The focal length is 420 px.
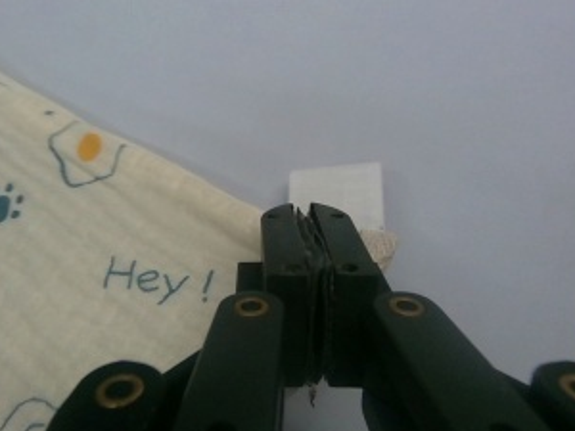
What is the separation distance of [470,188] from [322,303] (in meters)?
0.091

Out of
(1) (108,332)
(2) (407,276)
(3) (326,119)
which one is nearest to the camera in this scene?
(1) (108,332)

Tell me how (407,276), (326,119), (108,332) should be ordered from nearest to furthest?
(108,332) → (407,276) → (326,119)

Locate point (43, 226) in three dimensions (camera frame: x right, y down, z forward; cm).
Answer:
(-8.1, 0.4, 13.4)

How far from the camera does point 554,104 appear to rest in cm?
16.7

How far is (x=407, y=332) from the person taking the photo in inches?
2.68

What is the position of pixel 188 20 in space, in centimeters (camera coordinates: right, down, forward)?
(-4.7, -9.2, 19.3)

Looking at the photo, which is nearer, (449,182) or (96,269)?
(96,269)

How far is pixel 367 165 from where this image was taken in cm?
15.2

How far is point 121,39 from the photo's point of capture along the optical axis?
18.7cm

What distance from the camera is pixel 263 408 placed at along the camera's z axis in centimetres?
5.3

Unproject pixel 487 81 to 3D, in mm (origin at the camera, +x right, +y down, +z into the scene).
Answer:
(82, -55, 174)

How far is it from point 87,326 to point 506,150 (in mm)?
153

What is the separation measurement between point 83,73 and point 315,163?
11.1 cm

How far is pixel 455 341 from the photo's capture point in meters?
0.066

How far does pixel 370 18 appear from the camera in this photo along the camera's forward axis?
0.631 ft

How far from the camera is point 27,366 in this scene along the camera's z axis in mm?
106

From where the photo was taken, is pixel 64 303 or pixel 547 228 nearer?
pixel 64 303

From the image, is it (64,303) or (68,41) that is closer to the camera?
(64,303)

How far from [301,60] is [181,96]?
5.4cm

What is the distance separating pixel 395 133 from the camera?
16.1 cm

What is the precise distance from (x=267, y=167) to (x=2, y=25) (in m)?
0.155

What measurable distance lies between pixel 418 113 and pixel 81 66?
0.146 metres
